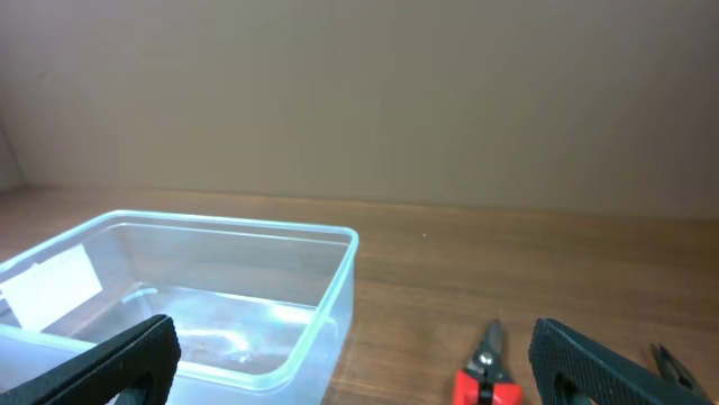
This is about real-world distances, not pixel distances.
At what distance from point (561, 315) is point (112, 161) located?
0.883 meters

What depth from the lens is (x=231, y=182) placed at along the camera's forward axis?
2.383 feet

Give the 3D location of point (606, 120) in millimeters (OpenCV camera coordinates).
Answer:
(344, -110, 496)

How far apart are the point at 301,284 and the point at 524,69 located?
41.0 centimetres

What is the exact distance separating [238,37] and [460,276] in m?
0.506

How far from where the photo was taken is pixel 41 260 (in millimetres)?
354

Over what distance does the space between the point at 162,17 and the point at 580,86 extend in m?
0.669

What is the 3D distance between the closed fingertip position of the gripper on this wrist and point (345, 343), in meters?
0.276

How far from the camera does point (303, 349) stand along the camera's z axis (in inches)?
8.81

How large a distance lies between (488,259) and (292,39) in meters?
0.439

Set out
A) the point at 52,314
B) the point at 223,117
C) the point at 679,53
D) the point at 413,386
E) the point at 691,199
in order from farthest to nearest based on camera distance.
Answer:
the point at 223,117
the point at 691,199
the point at 679,53
the point at 52,314
the point at 413,386

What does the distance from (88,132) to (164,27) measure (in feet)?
1.073

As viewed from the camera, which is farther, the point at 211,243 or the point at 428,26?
the point at 428,26

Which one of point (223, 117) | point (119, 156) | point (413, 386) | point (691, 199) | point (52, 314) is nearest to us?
point (413, 386)

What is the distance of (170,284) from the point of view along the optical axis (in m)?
0.441

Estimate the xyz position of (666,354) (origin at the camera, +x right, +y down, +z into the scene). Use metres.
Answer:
(0.268, 0.132, 0.312)

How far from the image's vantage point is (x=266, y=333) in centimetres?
36.6

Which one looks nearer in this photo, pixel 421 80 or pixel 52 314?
pixel 52 314

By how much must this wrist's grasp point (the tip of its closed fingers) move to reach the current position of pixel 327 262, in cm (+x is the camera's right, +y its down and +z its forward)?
(-2.8, 2.6, 26.9)

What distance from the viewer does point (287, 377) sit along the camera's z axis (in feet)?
0.678

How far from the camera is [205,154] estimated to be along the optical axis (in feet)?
2.355

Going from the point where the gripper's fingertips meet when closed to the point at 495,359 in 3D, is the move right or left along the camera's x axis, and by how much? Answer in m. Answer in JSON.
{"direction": "right", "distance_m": 0.119}

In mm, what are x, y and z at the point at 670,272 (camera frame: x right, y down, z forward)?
(364, 83, 417)

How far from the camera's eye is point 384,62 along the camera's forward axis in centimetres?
54.8

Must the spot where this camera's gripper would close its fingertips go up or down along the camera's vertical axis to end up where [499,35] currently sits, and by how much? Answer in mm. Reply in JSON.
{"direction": "up", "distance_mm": 259}

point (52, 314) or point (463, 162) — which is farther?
point (463, 162)

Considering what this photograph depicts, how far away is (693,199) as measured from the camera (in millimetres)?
510
